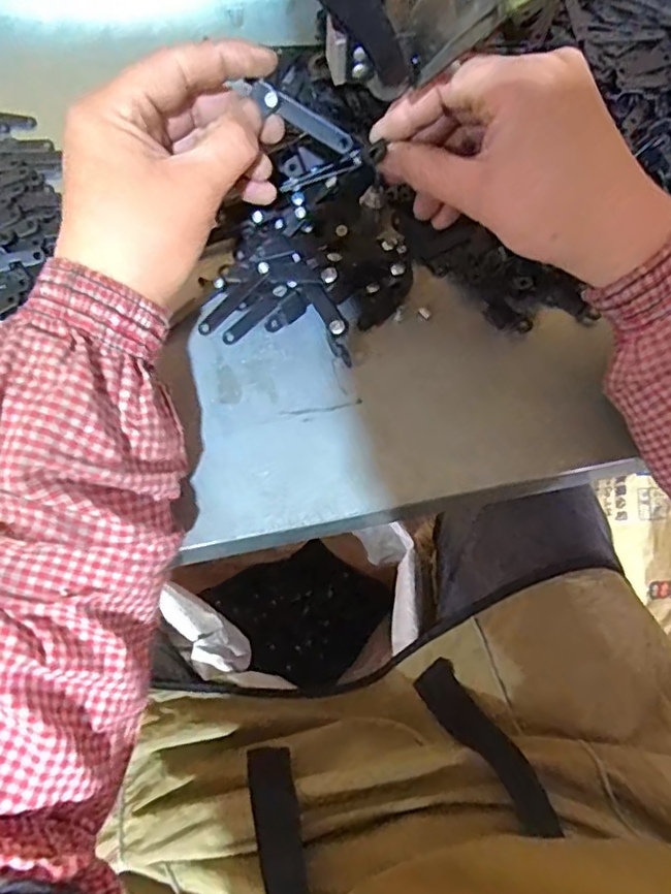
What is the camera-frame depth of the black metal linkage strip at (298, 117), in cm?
28.1
